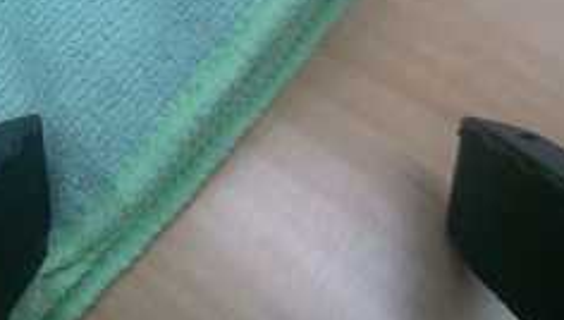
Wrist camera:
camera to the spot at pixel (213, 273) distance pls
0.100 metres
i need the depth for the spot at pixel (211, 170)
0.104 metres
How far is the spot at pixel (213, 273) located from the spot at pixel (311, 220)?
0.022 metres
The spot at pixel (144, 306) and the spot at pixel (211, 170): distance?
0.029 metres
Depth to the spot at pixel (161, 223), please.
0.098 metres
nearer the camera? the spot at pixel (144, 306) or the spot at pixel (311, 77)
the spot at pixel (144, 306)
